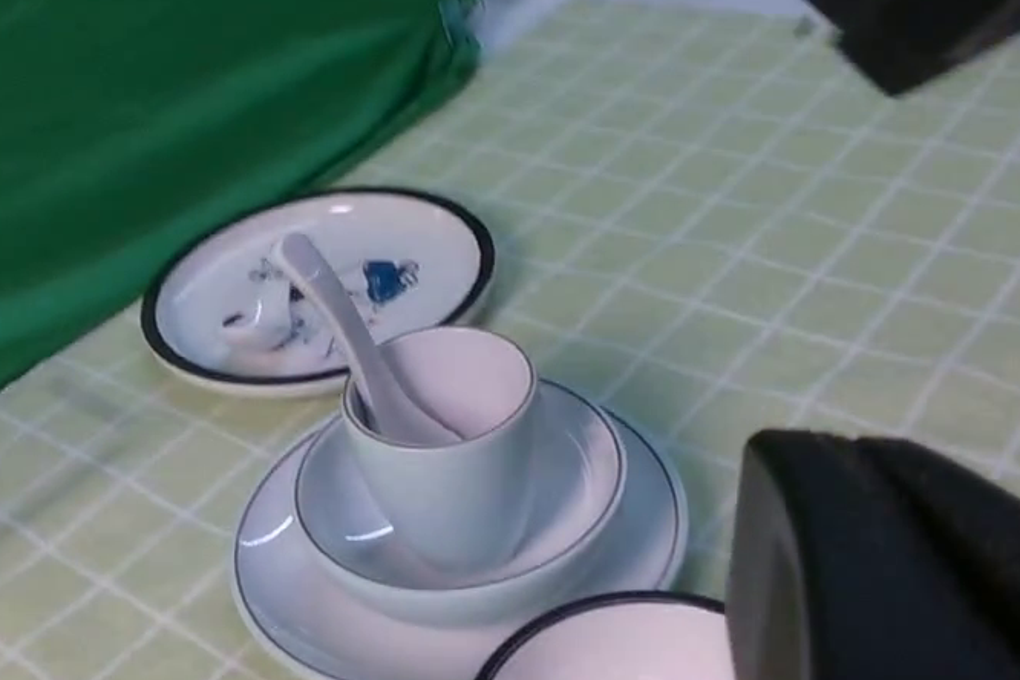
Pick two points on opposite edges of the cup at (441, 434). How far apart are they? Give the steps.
True span ≈ 9.1 cm
Edge pixels: (441, 326), (441, 568)
Span in the image = 568 - 326 = 242 px
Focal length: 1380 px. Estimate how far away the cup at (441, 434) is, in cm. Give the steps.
Distance from the camera = focal length × true span / span in the image = 1380 × 9.1 / 242 = 51.9 cm
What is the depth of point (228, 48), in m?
0.82
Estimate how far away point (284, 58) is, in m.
0.85
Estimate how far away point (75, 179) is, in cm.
75.6
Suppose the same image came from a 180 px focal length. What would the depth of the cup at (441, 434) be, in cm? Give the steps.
Distance from the camera = focal length × true span / span in the image = 180 × 9.1 / 242 = 6.8 cm
